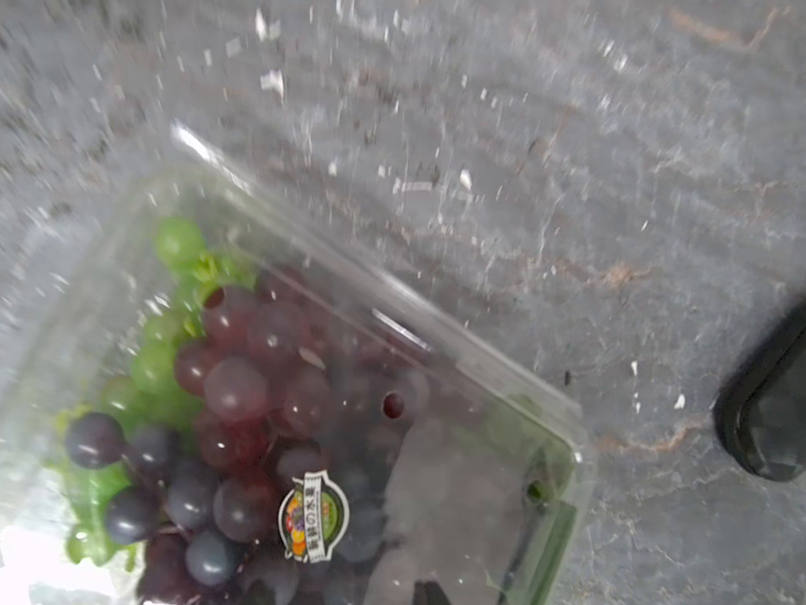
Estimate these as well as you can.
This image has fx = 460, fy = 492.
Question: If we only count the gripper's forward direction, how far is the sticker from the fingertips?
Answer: 0.042 m

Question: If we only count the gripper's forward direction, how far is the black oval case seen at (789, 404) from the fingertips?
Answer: 0.190 m

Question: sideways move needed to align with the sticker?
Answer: left: 0.012 m

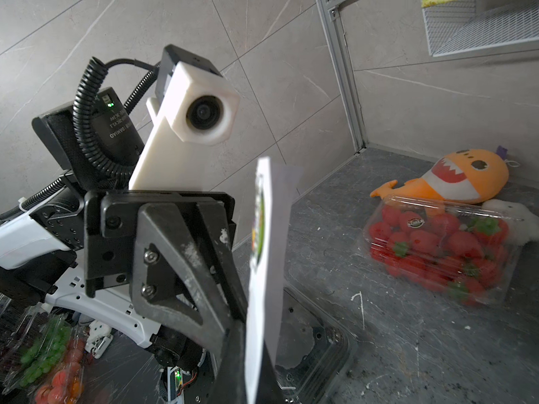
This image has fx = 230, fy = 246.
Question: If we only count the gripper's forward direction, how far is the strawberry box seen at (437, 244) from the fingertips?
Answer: 0.248 m

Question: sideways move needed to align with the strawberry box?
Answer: right: 0.312 m

